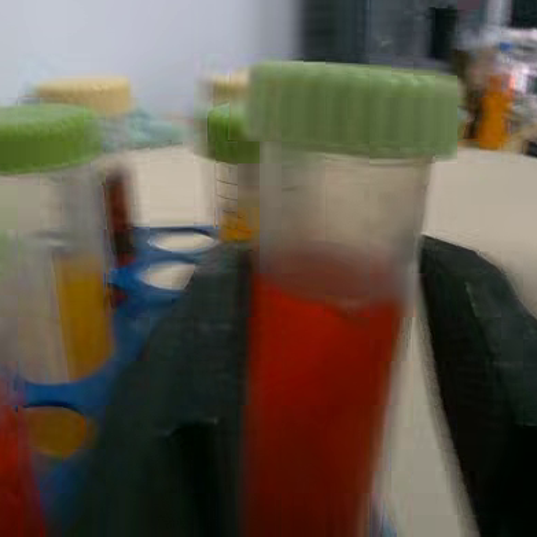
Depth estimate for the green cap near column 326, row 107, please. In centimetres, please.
about 7.6 centimetres

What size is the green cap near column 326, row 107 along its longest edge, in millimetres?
about 32 millimetres

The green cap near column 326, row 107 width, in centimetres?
about 1.2 centimetres

